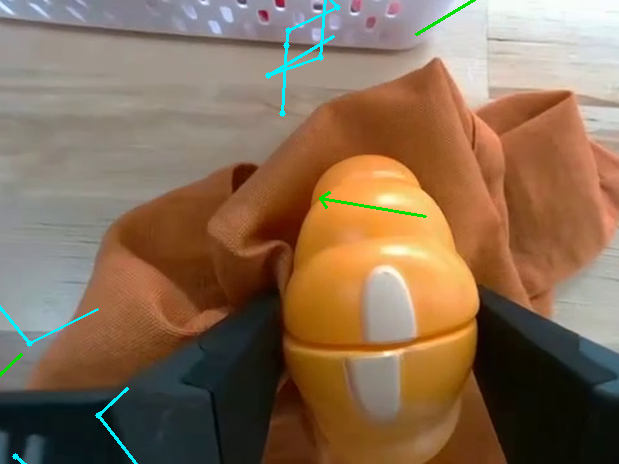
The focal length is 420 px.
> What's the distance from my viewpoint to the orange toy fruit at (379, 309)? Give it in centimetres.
about 7.7 cm
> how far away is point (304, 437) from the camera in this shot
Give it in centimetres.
about 11.1 cm
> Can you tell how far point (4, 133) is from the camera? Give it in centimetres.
about 14.9 cm
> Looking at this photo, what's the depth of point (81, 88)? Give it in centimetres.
about 15.1 cm
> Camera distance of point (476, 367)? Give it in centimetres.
about 9.2 cm
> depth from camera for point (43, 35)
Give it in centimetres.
about 15.3 cm
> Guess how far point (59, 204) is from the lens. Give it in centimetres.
about 14.6 cm
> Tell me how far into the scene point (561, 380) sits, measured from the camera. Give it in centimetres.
about 6.3 cm
